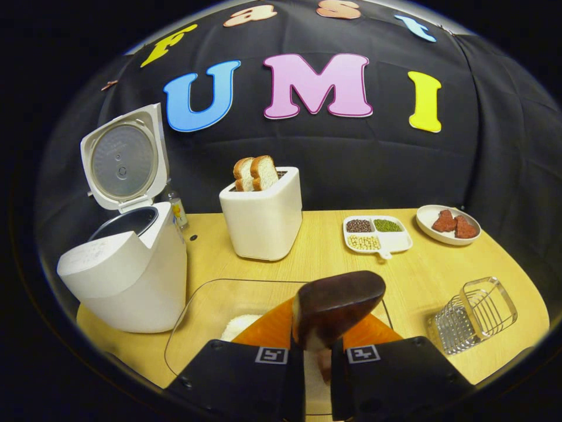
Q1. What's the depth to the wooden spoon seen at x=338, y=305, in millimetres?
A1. ~54 millimetres

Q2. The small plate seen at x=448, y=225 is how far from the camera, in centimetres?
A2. ~34.9 centimetres

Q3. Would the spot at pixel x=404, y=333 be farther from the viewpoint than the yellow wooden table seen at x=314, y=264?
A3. No

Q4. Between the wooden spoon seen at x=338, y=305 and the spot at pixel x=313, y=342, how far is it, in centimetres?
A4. ~3.6 centimetres

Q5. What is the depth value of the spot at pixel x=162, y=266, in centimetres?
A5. ~22.4 centimetres

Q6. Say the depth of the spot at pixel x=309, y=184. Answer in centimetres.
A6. ~62.9 centimetres

